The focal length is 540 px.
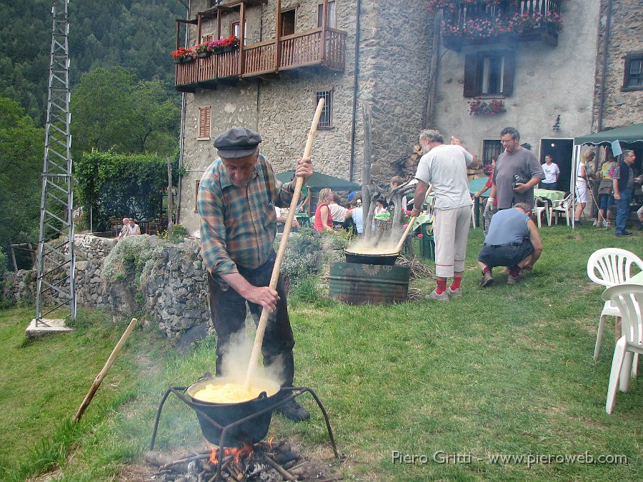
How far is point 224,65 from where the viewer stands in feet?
66.6

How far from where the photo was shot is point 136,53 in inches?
2170

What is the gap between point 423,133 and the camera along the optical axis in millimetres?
6777

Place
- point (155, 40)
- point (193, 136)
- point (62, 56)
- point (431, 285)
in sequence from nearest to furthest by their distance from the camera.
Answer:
point (431, 285) → point (62, 56) → point (193, 136) → point (155, 40)

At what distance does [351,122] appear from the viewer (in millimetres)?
16641

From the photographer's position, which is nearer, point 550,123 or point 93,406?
point 93,406

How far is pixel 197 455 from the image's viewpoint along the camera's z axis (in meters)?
2.99

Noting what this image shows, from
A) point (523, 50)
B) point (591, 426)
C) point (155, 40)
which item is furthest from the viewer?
point (155, 40)

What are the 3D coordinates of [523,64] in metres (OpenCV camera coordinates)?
(5.99, -5.23, 16.09)

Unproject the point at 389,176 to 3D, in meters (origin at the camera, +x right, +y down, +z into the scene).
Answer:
(2.08, -1.98, 16.75)

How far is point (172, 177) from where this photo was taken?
25938 millimetres

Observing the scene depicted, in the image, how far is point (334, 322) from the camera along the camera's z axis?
19.9 ft

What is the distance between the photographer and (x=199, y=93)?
75.4 feet

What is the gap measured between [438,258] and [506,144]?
1961 mm

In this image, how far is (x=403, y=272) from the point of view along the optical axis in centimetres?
656

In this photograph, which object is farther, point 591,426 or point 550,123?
point 550,123

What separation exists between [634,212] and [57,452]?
14.0m

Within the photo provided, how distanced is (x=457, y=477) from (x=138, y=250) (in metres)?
9.41

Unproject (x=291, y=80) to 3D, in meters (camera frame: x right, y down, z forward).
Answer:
(-1.01, -5.49, 18.53)

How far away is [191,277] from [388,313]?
392 cm

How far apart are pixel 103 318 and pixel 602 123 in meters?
14.2

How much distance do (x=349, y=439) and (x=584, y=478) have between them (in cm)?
133
